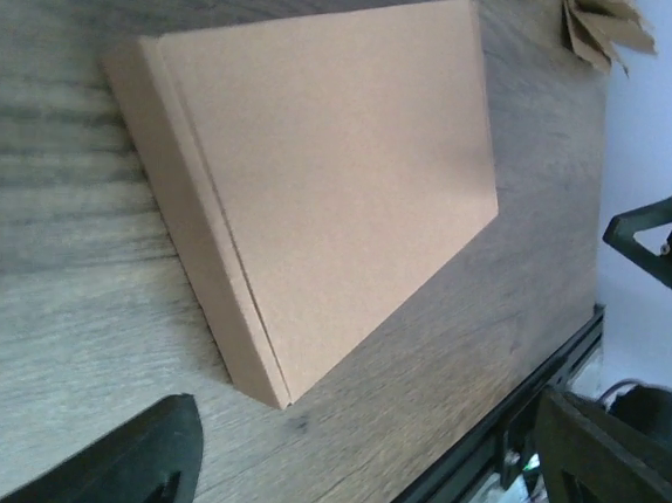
**Not the length, the width: how wide is the box at (x=313, y=147)? A rough figure will do.**
132 millimetres.

